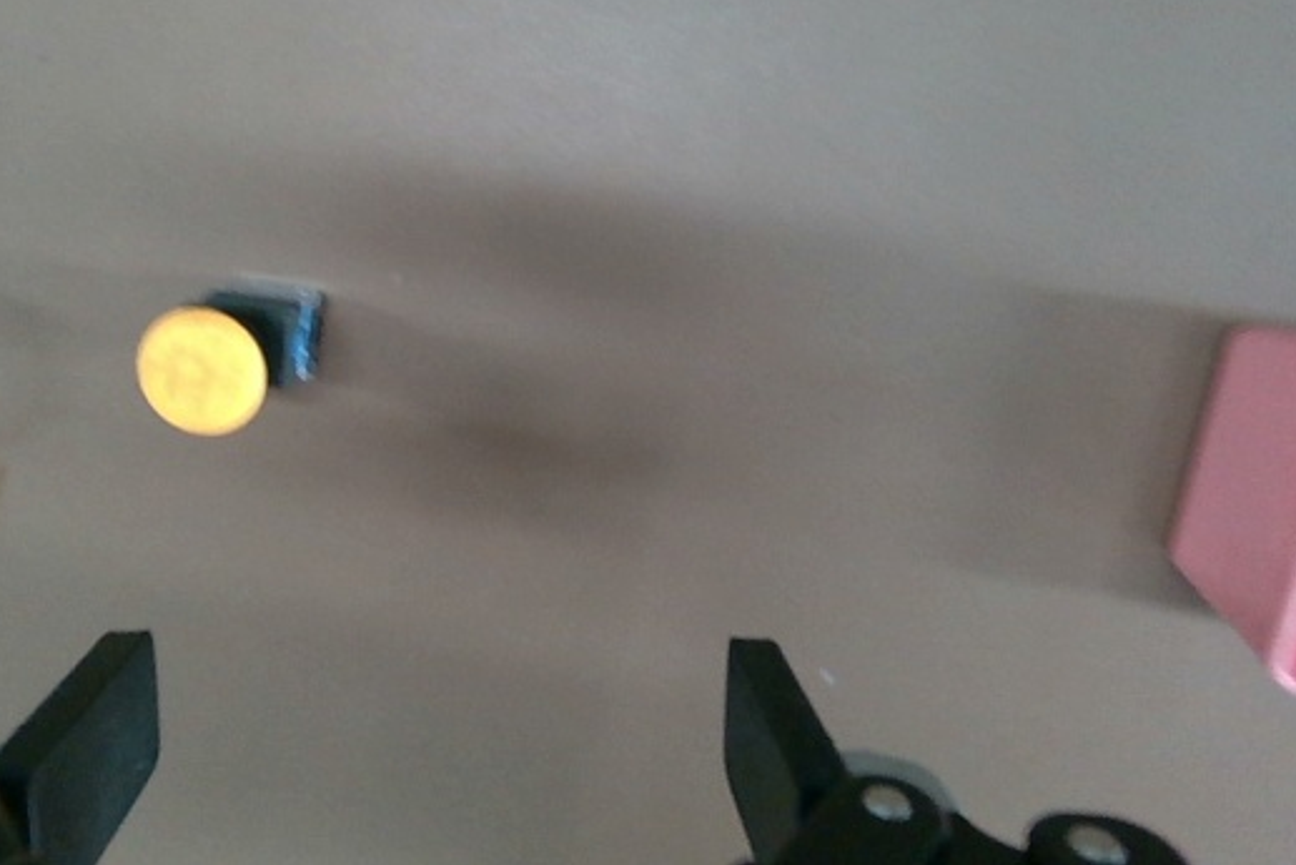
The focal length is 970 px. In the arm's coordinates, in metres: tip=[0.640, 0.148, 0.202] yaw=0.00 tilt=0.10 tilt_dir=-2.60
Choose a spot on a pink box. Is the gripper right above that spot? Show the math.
Pink box: pixel (1242, 532)
Going straight down, the gripper lands at: (525, 380)
Gap right in the picture ≈ 0.238 m
Gap up in the picture ≈ -0.041 m
Picture right, in the arm's axes = (cos(yaw), sin(yaw)) = (cos(0.00), sin(0.00)) = (1.000, 0.000)
Picture up, in the arm's axes = (-sin(yaw), cos(yaw)) = (0.000, 1.000)
Move = gap right × picture right + gap up × picture up = 0.238 × (1.000, 0.000) + (-0.041) × (0.000, 1.000) = (0.238, -0.041) m
Goal = tip + move = (0.640, 0.148) + (0.238, -0.041) = (0.878, 0.107) m
Distance to move = √(0.238² + (-0.041)²) = 0.242 m
Lined up (within 0.02 m)? 0.242 ≥ 0.02, so no
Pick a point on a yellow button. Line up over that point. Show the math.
Yellow button: pixel (199, 362)
Going straight down, the gripper lands at: (525, 380)
Gap right in the picture ≈ -0.094 m
Gap up in the picture ≈ 0.023 m
Picture right, in the arm's axes = (cos(yaw), sin(yaw)) = (cos(0.00), sin(0.00)) = (1.000, 0.000)
Picture up, in the arm's axes = (-sin(yaw), cos(yaw)) = (0.000, 1.000)
Move = gap right × picture right + gap up × picture up = -0.094 × (1.000, 0.000) + 0.023 × (0.000, 1.000) = (-0.094, 0.023) m
Goal = tip + move = (0.640, 0.148) + (-0.094, 0.023) = (0.546, 0.171) m
Distance to move = √((-0.094)² + 0.023²) = 0.097 m
Already lined up (within 0.02 m)? 0.097 ≥ 0.02, so no
